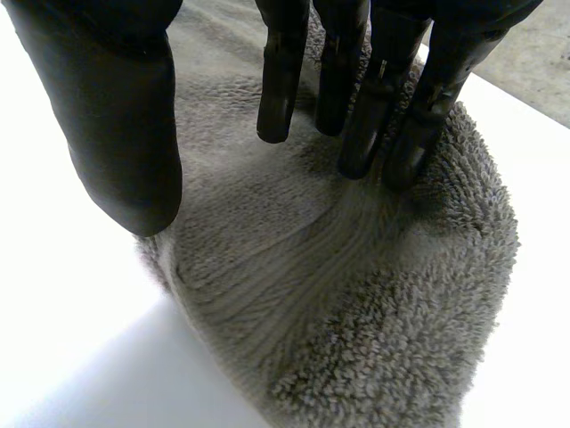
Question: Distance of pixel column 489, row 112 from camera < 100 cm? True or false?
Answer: true

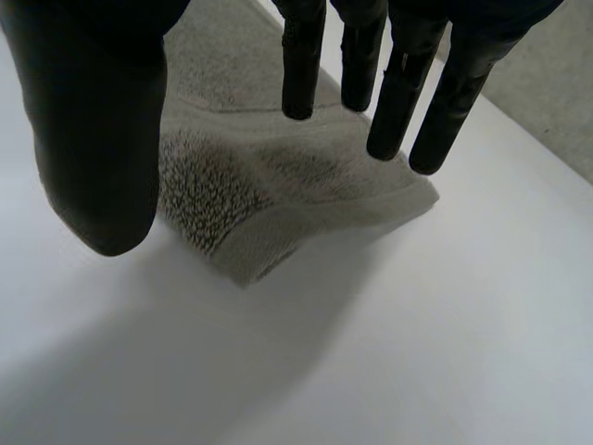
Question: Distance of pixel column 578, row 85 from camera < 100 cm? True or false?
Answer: true

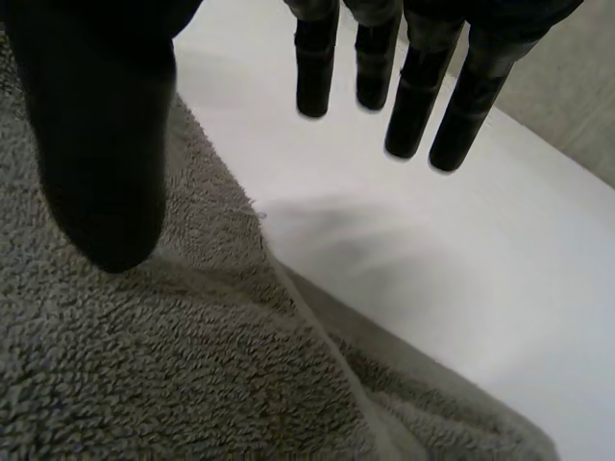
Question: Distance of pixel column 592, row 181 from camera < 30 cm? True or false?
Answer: false

